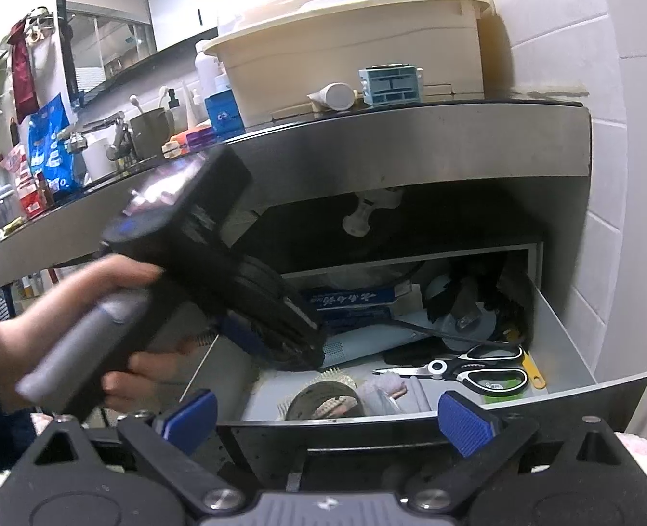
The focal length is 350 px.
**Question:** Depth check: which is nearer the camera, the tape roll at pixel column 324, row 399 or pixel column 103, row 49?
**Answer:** the tape roll at pixel column 324, row 399

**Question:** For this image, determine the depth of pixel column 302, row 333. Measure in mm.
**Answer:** 255 mm

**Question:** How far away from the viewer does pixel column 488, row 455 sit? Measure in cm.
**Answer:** 6.5 cm

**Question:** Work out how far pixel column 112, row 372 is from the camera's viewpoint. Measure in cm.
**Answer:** 17.5 cm

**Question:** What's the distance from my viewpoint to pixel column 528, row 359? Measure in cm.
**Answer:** 40.2 cm

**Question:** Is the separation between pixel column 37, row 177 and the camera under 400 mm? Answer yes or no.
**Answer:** no

